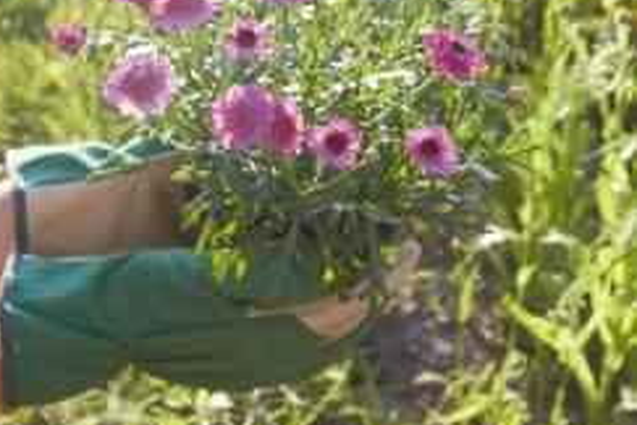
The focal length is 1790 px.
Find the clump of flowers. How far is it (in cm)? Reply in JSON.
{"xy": [302, 45], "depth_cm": 115.7}
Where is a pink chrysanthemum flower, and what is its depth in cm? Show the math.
Position in the image: (142, 85)
Opposite edges: (108, 101), (171, 66)
Size in pixels = sqrt((171 - 108)**2 + (101 - 66)**2) = 72 px
Real size ~ 4.2 cm
Distance = focal length * real size / size in pixels = 1790 * 4.2 / 72 = 104.4 cm
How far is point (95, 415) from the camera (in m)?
1.575
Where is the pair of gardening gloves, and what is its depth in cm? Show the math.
Position in the image: (150, 287)
Opposite edges: (19, 250), (355, 344)
Size in pixels = sqrt((355 - 19)**2 + (344 - 250)**2) = 349 px
Real size ~ 23.2 cm
Distance = focal length * real size / size in pixels = 1790 * 23.2 / 349 = 119.0 cm
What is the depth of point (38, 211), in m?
1.268
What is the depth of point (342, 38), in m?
1.151
